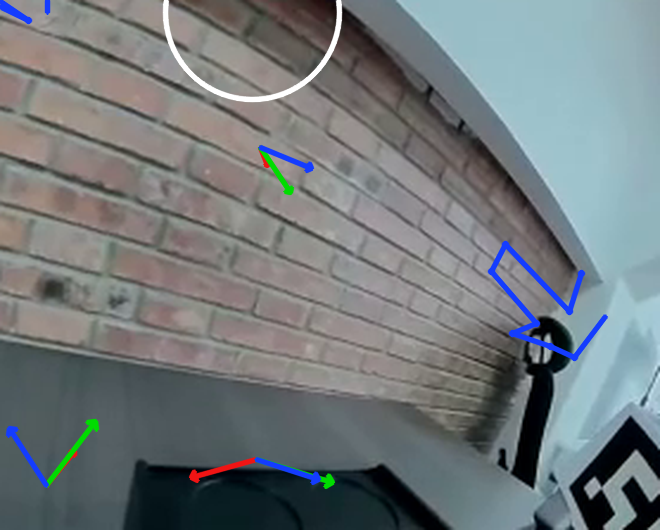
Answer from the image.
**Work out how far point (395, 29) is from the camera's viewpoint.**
approximately 22.7 inches

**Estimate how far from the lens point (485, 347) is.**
approximately 41.6 inches

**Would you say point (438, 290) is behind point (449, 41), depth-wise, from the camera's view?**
yep

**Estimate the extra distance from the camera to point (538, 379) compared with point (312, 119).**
approximately 9.7 inches

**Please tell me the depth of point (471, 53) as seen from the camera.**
approximately 23.9 inches

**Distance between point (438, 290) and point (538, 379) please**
approximately 15.7 inches

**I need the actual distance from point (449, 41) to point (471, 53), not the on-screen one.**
approximately 2.2 inches

